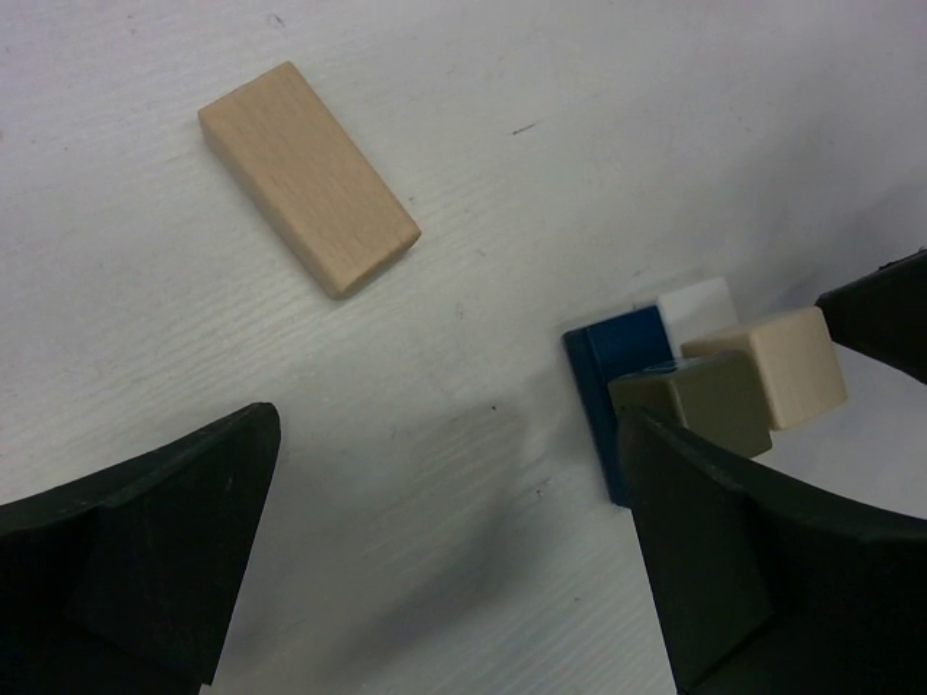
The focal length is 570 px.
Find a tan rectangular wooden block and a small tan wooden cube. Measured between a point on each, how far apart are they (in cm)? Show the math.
Tan rectangular wooden block: at (271, 131), depth ≈ 14.8 cm
Small tan wooden cube: at (790, 346), depth ≈ 16.8 cm
Gap in the image plane ≈ 15.9 cm
Depth gap = 16.8 - 14.8 = 2.0 cm
Straight-line distance = √(gap in the image plane² + depth gap²) = √(15.9² + 2.0²) = 16.0 cm
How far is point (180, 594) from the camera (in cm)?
9.9
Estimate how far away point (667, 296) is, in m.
0.210
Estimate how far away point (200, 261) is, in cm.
15.7
